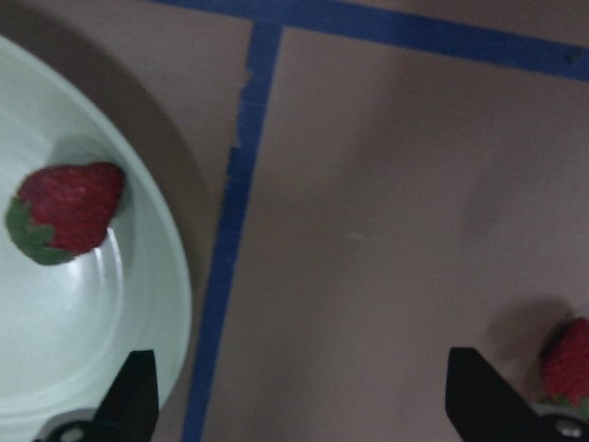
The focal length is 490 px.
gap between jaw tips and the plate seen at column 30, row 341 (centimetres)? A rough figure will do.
11 cm.
